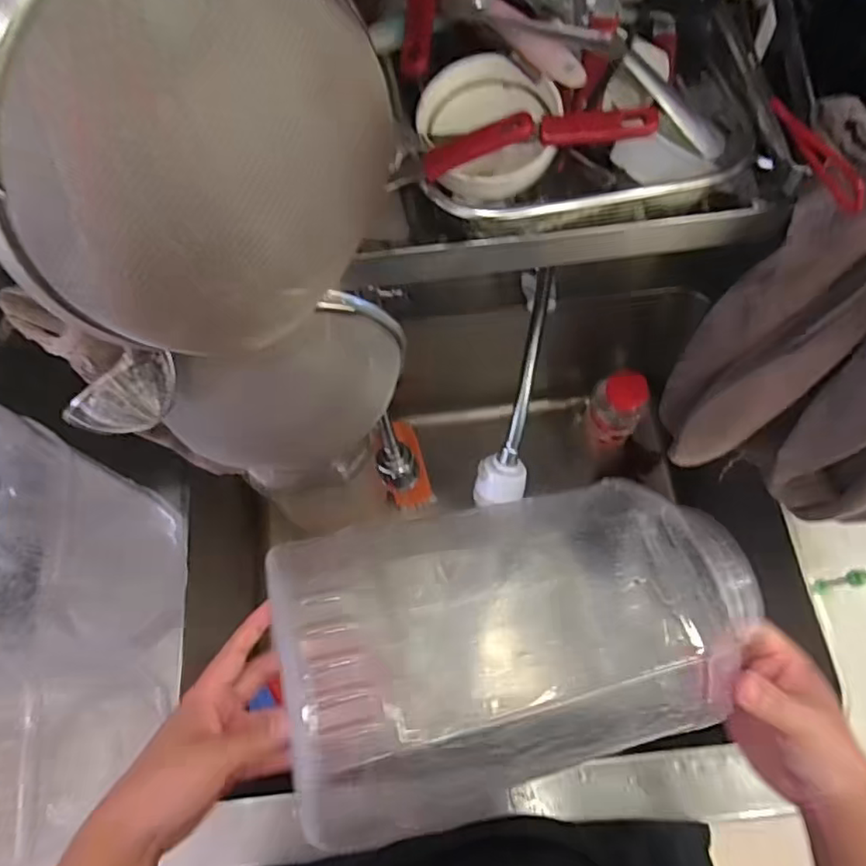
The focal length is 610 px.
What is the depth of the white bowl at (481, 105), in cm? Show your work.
Endpoints: (489, 52), (489, 201)
Physical span ≈ 9.2 cm
Span in the image = 201 - 52 = 149 px
Depth = focal length · physical span / span in the image = 610 · 9.2 / 149 = 37.7 cm
